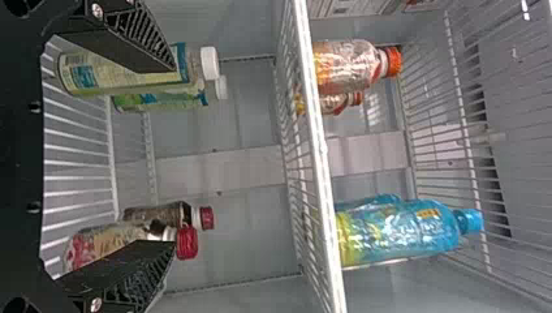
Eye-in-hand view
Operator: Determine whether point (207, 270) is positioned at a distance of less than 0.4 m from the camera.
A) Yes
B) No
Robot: B) No
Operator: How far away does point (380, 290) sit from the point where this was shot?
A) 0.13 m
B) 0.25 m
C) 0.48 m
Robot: C) 0.48 m
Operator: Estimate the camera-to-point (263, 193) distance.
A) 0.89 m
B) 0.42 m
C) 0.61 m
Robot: C) 0.61 m
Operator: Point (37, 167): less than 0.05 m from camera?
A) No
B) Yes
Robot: A) No
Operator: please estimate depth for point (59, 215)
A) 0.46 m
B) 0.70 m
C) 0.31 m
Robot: C) 0.31 m
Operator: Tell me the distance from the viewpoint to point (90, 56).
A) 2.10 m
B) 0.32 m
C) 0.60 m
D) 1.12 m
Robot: B) 0.32 m
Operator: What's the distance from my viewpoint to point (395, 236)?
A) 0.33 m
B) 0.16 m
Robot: A) 0.33 m
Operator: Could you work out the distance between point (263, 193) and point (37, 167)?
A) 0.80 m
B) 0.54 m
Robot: B) 0.54 m
